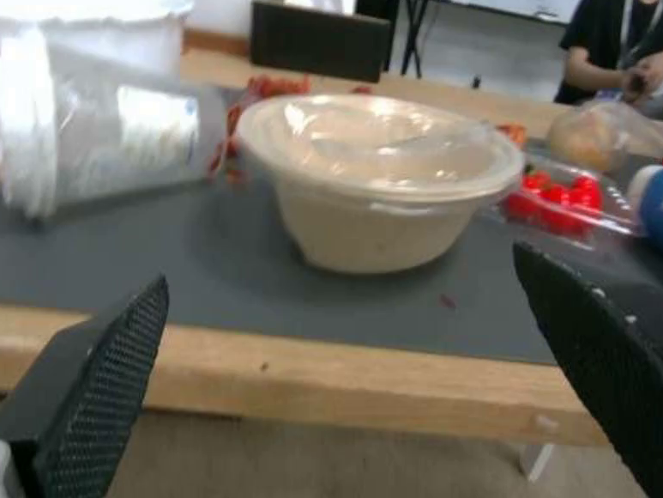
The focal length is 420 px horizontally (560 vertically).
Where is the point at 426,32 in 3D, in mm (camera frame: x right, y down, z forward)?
(627, -1081, 2794)

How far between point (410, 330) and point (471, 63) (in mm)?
2984

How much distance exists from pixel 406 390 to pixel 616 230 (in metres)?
0.277

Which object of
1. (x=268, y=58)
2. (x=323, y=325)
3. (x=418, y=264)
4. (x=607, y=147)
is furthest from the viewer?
(x=268, y=58)

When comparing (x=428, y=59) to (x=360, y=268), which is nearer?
(x=360, y=268)

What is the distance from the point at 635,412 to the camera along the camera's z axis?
0.081m

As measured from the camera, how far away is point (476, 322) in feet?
0.897

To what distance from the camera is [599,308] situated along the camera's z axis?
0.293ft

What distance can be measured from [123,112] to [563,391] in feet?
0.982

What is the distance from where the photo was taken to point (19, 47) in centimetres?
23.0

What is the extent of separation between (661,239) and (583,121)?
195 mm

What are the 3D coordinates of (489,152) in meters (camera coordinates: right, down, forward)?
(0.116, -0.054, 0.317)

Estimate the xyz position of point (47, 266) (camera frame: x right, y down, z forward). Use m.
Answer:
(-0.173, 0.008, 0.241)

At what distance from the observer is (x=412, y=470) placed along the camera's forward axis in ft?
3.776

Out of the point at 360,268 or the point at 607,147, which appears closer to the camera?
the point at 360,268

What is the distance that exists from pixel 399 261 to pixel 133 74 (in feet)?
0.685

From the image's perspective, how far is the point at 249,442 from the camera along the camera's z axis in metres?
1.114

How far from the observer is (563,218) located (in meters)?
0.378

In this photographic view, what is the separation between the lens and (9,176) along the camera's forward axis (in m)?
0.234

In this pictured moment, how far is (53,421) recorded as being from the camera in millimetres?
66

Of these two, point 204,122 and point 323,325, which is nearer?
point 323,325

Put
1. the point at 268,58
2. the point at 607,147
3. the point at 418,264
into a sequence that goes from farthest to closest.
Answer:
1. the point at 268,58
2. the point at 607,147
3. the point at 418,264

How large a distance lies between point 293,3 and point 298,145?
1.674 feet
